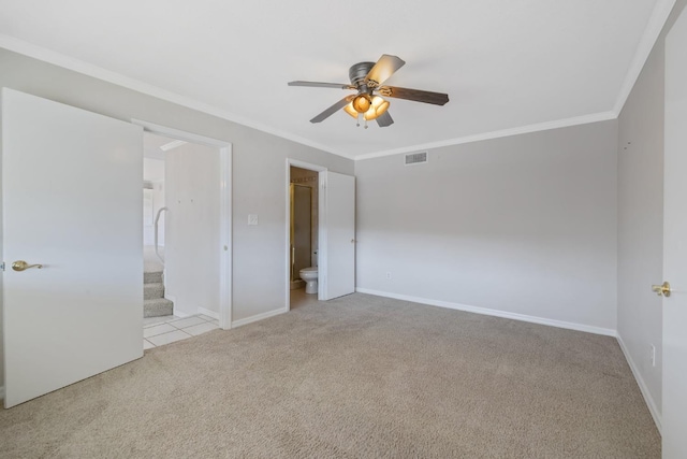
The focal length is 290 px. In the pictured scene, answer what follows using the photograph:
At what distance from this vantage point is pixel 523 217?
3.56m

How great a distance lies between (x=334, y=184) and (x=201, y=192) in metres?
1.90

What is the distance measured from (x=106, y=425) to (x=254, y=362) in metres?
0.99

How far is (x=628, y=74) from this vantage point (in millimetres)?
2266

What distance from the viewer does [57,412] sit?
179cm

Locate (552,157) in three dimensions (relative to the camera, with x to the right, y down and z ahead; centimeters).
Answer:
(245, -84, 337)

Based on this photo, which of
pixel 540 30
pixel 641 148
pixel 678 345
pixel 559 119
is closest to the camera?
pixel 678 345

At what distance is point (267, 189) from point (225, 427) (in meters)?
2.57

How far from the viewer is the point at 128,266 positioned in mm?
2391

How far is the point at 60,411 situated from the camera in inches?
71.0

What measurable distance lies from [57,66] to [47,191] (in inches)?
37.8

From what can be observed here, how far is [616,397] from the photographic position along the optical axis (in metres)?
1.97

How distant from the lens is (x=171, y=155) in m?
4.32

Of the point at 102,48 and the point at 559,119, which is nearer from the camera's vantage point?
the point at 102,48

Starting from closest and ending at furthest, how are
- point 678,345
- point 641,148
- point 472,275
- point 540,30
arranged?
point 678,345 → point 540,30 → point 641,148 → point 472,275

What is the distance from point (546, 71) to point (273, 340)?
132 inches

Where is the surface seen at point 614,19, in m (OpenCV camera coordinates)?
(1.59, -1.23, 1.68)

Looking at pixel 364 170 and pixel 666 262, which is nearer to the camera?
pixel 666 262

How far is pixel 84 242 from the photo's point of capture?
2.14 meters

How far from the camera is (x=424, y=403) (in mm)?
1893

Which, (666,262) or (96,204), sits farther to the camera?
(96,204)

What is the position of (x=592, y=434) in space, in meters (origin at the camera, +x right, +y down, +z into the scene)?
(1.40, 1.16, 1.62)

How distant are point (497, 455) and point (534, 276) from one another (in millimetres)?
2597
